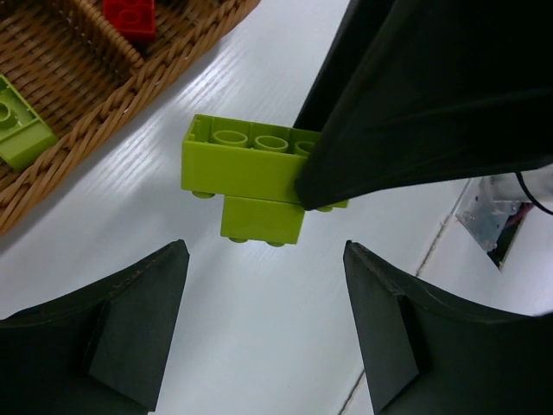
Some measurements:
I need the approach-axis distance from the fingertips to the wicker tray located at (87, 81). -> 14.4 cm.
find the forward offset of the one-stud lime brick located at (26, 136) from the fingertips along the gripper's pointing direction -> 8.7 cm.
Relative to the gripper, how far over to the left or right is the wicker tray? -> 13.0 cm to the left.
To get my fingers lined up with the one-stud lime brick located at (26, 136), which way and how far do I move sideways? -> 14.9 cm to the left.
